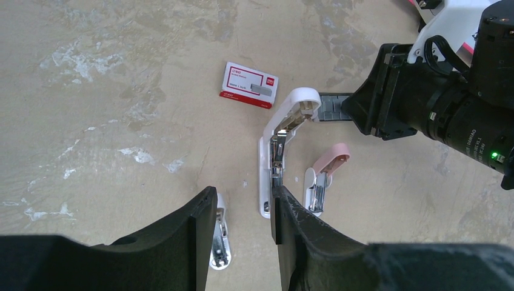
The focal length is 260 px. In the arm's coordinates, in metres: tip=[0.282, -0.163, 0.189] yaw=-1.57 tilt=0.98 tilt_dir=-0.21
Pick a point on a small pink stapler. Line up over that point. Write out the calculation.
Small pink stapler: pixel (336, 156)
Where the gripper would land: (209, 185)
Error right in the image ≈ 0.133 m
Error up in the image ≈ 0.033 m
Image right, in the arm's axes = (cos(yaw), sin(yaw)) = (cos(-1.57), sin(-1.57)) = (0.001, -1.000)
Image up, in the arm's axes = (-sin(yaw), cos(yaw)) = (1.000, 0.001)
Move = error right × image right + error up × image up = 0.133 × (0.001, -1.000) + 0.033 × (1.000, 0.001) = (0.033, -0.133) m
Target = tip + move = (0.282, -0.163) + (0.033, -0.133) = (0.315, -0.296) m
Distance to move = √(0.033² + (-0.133)²) = 0.137 m
Lined up to begin with (within 0.02 m)? 0.137 ≥ 0.02, so no
